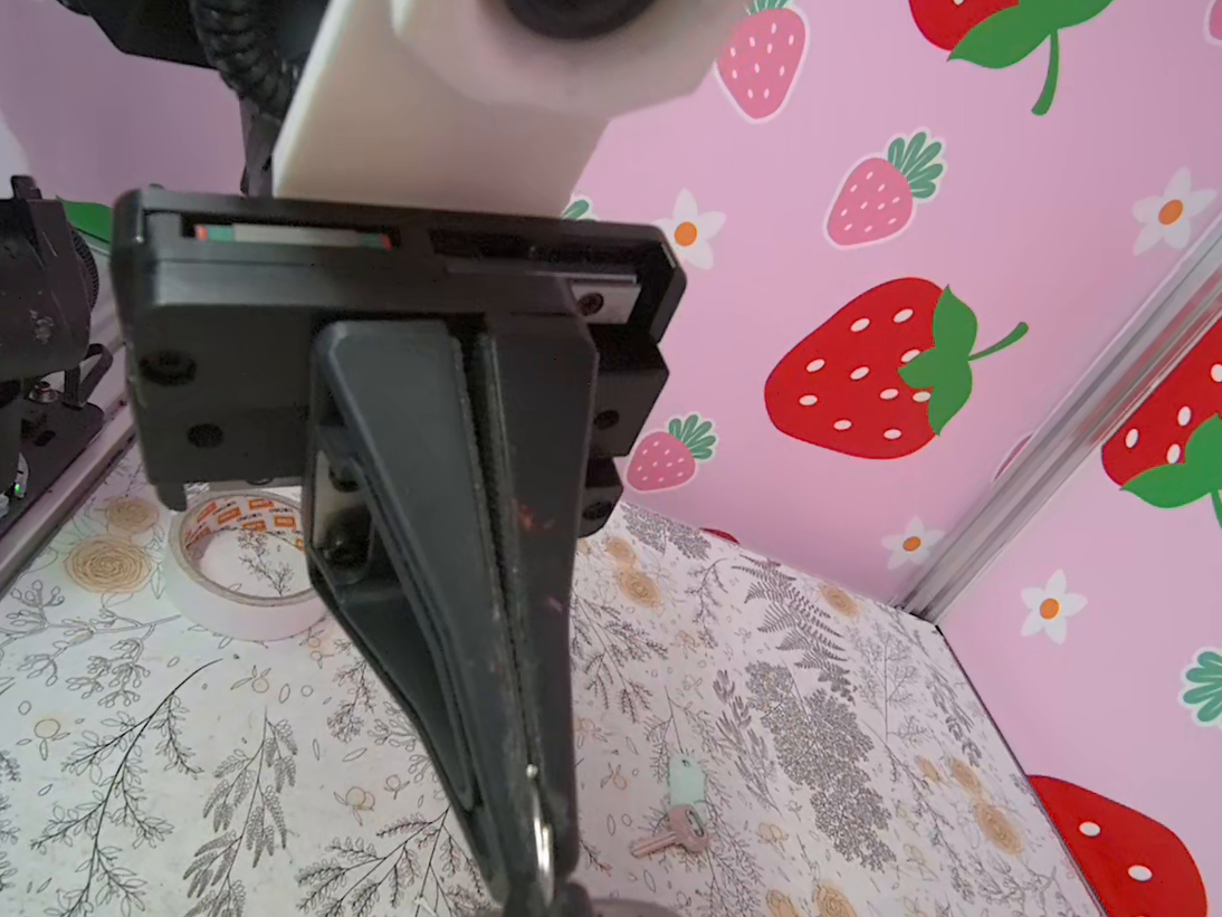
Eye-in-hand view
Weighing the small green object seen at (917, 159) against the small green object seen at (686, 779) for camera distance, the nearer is the small green object seen at (686, 779).
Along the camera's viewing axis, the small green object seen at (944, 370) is 69 centimetres out.
